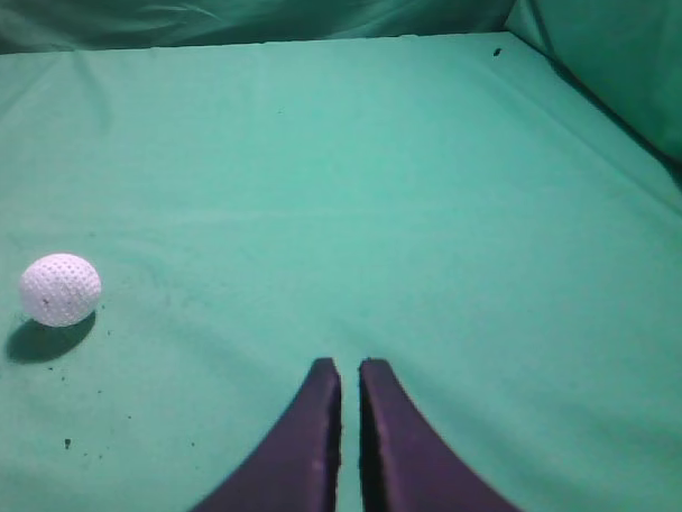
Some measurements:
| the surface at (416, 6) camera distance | 25.3 in |
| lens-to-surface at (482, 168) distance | 16.4 in |
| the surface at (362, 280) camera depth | 12.8 in |
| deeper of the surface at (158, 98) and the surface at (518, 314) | the surface at (158, 98) |
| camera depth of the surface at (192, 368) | 11.0 in |
